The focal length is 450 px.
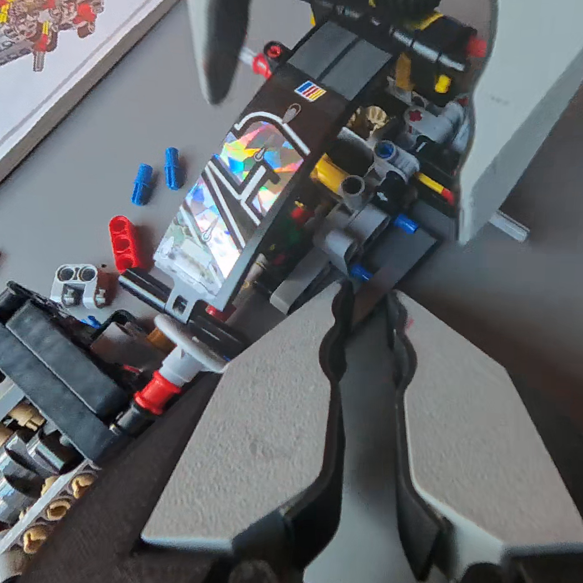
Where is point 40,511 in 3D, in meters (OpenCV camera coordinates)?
(-0.061, 0.057, 0.122)

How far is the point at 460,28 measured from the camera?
12.3 cm

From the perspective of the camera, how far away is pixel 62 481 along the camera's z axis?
12.3 centimetres

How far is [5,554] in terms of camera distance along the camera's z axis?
12.0 centimetres

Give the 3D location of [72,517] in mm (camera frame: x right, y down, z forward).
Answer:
(-32, 34, 71)

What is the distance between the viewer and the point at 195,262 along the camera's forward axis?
12.4 cm

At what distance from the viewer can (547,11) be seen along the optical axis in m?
0.082

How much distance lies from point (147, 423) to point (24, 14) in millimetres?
213

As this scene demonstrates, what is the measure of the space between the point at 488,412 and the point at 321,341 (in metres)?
0.041

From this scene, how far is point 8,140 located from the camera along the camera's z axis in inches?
8.30

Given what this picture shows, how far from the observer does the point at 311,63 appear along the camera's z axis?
12.6cm

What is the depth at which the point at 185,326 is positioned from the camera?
125 mm

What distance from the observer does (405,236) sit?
0.504 ft

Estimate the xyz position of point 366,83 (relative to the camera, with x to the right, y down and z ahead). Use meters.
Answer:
(0.021, -0.053, 0.120)
